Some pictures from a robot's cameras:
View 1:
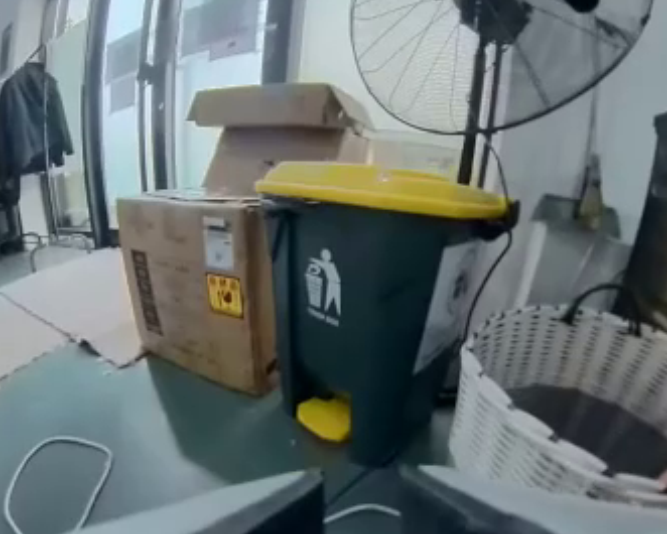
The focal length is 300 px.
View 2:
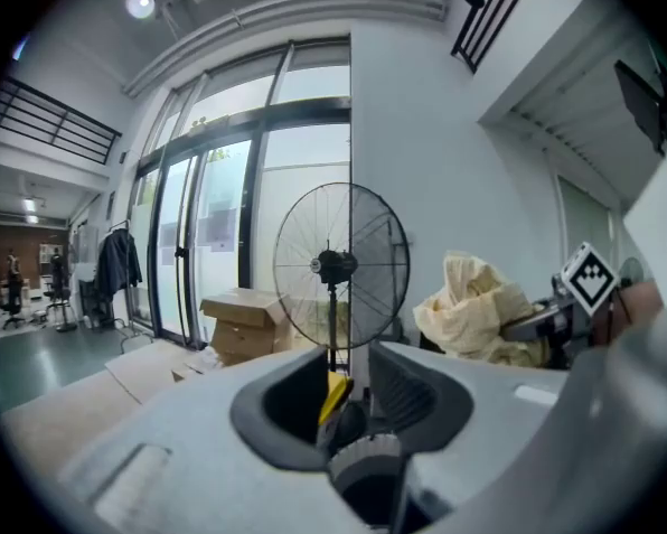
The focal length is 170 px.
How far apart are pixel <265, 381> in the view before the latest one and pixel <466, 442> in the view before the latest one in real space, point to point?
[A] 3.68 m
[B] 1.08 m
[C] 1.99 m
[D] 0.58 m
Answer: [D] 0.58 m
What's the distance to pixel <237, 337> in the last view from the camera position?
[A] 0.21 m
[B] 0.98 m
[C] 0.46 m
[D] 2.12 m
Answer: [B] 0.98 m
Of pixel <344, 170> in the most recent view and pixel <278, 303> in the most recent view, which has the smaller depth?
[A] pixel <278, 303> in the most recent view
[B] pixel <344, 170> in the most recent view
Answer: [A] pixel <278, 303> in the most recent view
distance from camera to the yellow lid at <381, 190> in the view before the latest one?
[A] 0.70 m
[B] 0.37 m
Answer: [B] 0.37 m
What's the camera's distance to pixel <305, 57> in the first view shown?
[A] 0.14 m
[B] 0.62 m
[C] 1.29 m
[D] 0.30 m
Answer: [C] 1.29 m
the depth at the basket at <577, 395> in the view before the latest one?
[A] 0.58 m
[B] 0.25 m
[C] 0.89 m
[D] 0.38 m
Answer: [D] 0.38 m
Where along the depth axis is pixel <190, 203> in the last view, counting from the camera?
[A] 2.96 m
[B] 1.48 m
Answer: [B] 1.48 m
